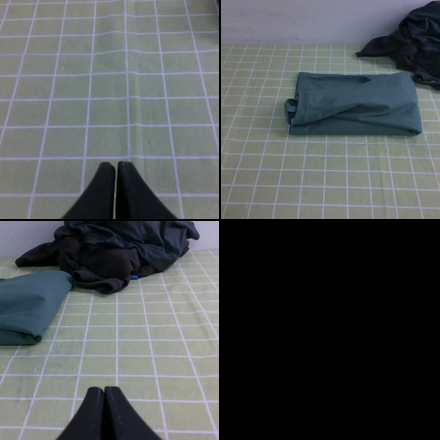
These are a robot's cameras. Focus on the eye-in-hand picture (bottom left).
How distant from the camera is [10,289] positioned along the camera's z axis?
441mm

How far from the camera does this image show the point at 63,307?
0.512 metres

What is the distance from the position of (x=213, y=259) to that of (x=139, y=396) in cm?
48.1

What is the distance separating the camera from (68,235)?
0.619m

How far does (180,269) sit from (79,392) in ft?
1.391

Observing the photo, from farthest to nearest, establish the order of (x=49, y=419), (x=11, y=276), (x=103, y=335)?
1. (x=11, y=276)
2. (x=103, y=335)
3. (x=49, y=419)

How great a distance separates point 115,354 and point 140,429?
304 millimetres

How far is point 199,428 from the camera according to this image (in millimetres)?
284

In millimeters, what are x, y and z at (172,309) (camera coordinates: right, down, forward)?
(109, -37, 489)

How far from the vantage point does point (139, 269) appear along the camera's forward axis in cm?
60.8

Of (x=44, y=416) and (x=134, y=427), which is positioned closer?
(x=134, y=427)

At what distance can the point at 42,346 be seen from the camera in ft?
1.332

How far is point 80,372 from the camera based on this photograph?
1.160 feet

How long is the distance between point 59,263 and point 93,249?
91 mm

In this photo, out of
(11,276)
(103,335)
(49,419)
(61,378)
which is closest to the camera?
(49,419)

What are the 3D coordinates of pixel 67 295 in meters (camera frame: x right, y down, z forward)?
(-0.085, -0.071, 0.550)

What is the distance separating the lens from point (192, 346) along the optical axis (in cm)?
39.7

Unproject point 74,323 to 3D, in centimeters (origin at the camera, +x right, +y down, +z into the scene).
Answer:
(-5.8, -1.3, 46.0)

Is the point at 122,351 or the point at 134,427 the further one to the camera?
the point at 122,351

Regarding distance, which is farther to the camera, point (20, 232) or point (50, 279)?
point (20, 232)

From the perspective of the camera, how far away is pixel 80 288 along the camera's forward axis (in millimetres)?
575

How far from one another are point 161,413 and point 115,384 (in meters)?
0.064

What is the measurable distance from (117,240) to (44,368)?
13.84 inches
